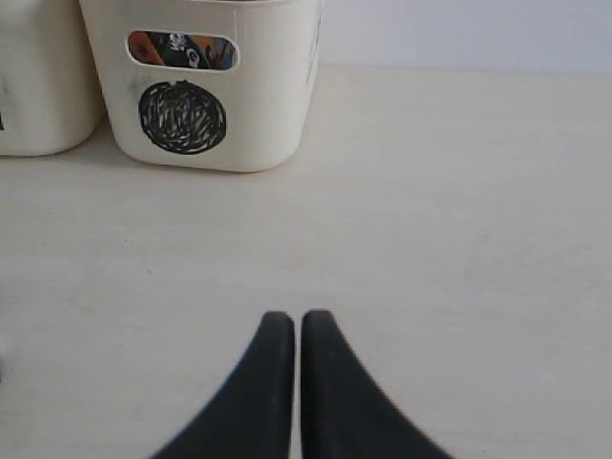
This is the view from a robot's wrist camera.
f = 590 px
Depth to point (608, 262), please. 41.1 centimetres
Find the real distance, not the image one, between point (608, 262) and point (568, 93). 27.3 centimetres
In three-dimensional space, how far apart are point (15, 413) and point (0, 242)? 14.6 centimetres
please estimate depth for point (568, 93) 61.7 centimetres
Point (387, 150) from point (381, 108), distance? 8.0 centimetres
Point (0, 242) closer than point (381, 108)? yes
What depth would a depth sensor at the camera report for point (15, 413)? 30.8 centimetres
